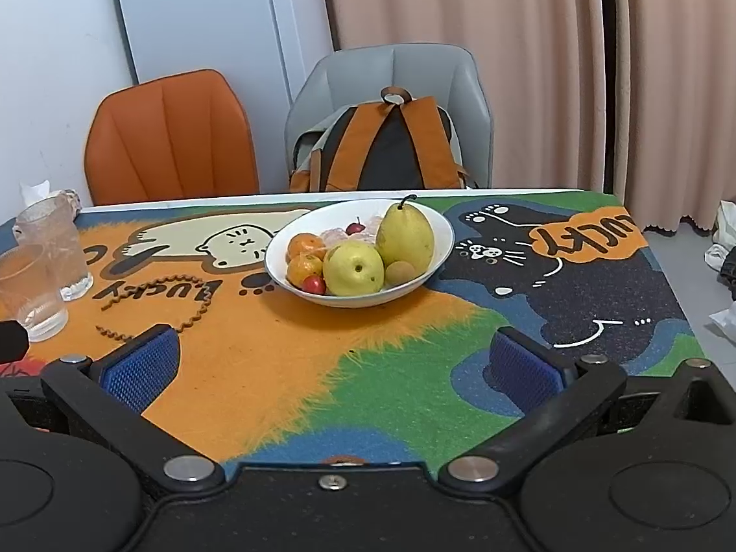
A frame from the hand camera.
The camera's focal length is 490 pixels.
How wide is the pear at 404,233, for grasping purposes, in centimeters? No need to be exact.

Maybe 6 centimeters.

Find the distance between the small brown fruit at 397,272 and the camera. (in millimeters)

Depth: 459 millimeters.

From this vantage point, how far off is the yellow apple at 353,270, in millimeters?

Close to 445 millimeters.

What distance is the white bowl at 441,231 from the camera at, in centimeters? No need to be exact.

I'd estimate 53 centimeters.

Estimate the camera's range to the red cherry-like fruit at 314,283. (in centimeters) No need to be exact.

The red cherry-like fruit at 314,283 sits about 48 centimeters away.

